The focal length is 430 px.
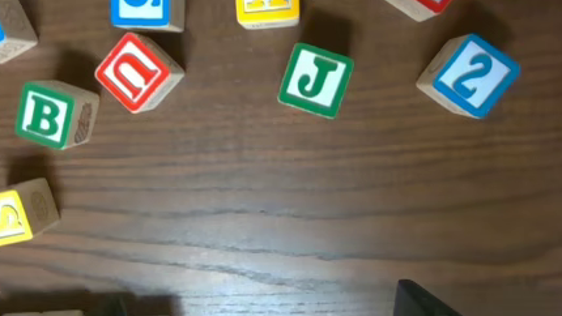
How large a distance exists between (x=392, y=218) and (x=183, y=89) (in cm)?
14.3

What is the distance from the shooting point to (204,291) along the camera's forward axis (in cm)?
26.5

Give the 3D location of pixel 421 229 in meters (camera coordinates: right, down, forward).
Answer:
(0.081, 0.042, 0.252)

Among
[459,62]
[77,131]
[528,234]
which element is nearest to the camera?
[459,62]

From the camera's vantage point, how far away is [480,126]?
0.241m

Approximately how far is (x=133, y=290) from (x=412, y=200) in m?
0.182

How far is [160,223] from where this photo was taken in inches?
10.15

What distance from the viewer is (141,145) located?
249mm

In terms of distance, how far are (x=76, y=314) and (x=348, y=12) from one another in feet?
0.825

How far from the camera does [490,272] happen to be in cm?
25.6

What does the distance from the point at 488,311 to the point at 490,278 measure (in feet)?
0.070

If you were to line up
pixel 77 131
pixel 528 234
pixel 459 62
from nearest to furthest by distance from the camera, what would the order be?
pixel 459 62, pixel 77 131, pixel 528 234

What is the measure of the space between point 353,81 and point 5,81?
206 millimetres

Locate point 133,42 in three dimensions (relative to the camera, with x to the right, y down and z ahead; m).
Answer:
(-0.074, -0.058, 0.209)

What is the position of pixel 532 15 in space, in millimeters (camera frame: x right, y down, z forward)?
(129, -74, 230)

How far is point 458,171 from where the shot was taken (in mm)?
246

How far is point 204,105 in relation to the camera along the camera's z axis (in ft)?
0.798

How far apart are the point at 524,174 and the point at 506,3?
9.2cm

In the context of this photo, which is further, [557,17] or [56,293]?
[56,293]

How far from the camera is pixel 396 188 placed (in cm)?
24.8

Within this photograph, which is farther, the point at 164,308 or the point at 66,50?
the point at 164,308

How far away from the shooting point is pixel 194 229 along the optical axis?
0.257 m
